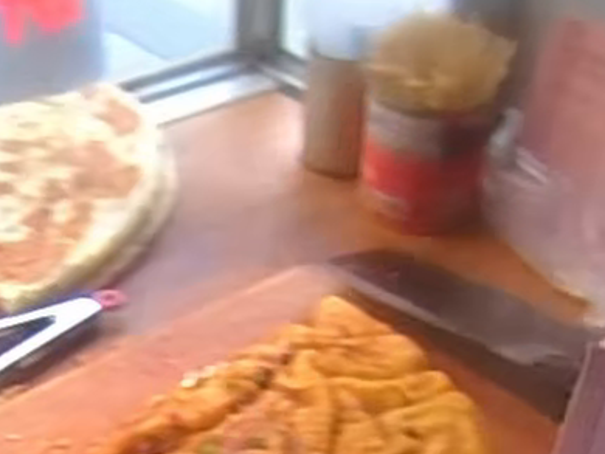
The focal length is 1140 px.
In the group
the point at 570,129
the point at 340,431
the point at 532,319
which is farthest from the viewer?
the point at 570,129

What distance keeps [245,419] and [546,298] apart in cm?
33.4

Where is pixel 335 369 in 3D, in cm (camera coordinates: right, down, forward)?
(2.0, 8.8, 70.0)

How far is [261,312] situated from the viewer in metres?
0.82

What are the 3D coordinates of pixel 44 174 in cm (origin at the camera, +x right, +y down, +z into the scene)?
(-21.4, -4.4, 93.6)

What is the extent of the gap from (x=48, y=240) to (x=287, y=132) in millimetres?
369

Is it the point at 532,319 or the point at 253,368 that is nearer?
the point at 253,368

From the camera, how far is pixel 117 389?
723mm

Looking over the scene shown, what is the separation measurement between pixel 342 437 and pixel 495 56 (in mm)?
419

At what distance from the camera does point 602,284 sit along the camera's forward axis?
0.88m

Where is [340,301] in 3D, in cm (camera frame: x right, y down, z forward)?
(2.6, 5.1, 78.2)

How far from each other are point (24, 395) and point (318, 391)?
196 millimetres

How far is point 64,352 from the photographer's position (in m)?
0.78

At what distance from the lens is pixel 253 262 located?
926mm

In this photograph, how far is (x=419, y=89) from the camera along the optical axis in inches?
34.88

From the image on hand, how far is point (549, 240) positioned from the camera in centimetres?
95.2

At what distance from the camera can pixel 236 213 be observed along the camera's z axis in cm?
96.6

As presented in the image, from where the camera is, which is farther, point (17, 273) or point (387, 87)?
point (387, 87)

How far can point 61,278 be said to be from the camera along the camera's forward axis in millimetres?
821

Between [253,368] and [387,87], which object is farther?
[387,87]

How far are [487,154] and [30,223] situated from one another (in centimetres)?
39.2

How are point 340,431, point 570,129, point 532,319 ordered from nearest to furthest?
point 340,431
point 532,319
point 570,129

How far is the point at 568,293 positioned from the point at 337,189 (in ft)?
0.75
